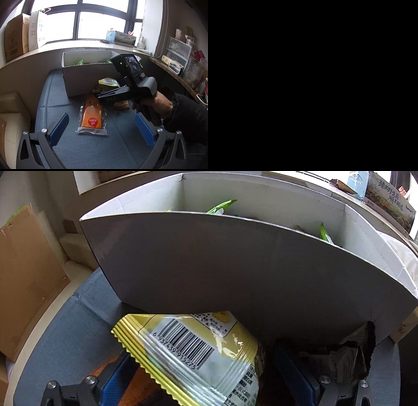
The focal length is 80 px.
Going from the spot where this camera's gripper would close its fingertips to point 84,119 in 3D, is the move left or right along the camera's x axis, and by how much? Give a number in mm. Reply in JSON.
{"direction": "left", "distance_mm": 51}

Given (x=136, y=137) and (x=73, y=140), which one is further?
(x=136, y=137)

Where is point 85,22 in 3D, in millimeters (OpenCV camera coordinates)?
(-214, -841, 715)

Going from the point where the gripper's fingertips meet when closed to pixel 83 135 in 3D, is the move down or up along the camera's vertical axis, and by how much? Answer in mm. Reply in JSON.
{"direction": "down", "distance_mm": 87}

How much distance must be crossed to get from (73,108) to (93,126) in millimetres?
93

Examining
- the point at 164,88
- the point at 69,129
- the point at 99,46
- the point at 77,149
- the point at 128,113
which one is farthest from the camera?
the point at 164,88

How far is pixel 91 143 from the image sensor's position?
0.168 m

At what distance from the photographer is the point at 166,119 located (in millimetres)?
143

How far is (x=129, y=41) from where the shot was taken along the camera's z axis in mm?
796

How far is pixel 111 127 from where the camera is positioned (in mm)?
214

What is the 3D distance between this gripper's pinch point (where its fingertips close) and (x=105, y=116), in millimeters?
120

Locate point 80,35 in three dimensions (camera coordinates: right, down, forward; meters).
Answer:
(-0.278, -0.693, 0.821)

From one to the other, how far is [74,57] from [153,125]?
1.418ft

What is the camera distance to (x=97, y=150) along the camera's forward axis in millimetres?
158

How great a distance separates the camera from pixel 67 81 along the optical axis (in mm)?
241

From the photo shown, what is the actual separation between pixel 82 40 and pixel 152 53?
31.69 inches

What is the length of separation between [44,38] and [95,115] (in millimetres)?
984

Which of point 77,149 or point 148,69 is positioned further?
point 148,69

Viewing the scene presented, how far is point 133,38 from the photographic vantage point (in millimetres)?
773

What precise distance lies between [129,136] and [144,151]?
0.072 m

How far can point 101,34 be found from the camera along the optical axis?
899 millimetres

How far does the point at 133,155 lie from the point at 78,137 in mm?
156

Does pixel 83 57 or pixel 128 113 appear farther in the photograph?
pixel 83 57

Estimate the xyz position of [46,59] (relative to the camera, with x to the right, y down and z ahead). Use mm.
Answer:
(-346, -190, 376)

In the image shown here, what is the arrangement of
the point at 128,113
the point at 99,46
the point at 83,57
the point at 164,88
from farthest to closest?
the point at 164,88, the point at 99,46, the point at 83,57, the point at 128,113

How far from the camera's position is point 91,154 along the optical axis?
0.146 metres

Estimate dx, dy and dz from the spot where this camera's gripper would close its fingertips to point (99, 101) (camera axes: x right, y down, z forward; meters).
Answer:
(-0.006, -0.005, 0.066)
